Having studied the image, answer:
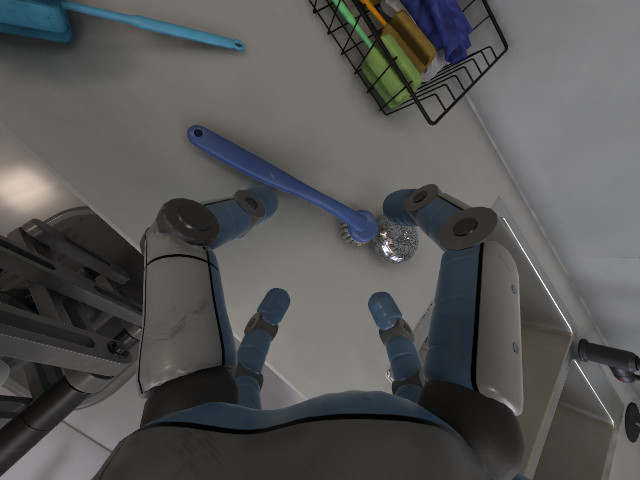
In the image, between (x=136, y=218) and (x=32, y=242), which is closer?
(x=136, y=218)

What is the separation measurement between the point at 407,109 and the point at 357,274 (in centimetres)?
28.9

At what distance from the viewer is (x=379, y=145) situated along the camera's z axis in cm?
36.1

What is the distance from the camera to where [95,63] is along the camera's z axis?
0.225m

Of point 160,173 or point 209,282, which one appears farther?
point 160,173

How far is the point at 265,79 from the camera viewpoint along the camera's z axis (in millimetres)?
294

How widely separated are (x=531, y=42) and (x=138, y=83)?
54.0 centimetres

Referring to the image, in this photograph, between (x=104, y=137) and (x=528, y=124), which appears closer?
(x=104, y=137)

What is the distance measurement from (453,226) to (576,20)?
49.8 cm

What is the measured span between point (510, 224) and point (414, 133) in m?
0.294

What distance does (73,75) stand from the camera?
0.714ft

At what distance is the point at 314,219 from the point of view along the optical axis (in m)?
0.308

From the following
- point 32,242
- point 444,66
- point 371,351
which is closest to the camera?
point 371,351

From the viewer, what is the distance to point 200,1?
0.881 ft

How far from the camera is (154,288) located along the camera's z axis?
4.9cm

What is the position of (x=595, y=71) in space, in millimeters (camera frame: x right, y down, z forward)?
(395, -242, 336)

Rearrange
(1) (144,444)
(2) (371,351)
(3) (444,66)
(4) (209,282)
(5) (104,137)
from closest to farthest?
(1) (144,444) → (4) (209,282) → (5) (104,137) → (2) (371,351) → (3) (444,66)

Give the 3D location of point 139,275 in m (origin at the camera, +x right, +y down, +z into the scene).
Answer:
(-0.522, 0.103, 0.678)

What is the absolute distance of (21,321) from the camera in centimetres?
26.2

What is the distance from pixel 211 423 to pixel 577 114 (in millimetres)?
596

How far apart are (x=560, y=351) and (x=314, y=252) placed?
67.4 centimetres

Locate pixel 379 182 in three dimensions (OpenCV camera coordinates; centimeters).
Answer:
(9.0, -8.7, 35.6)

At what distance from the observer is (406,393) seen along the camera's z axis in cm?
9.7
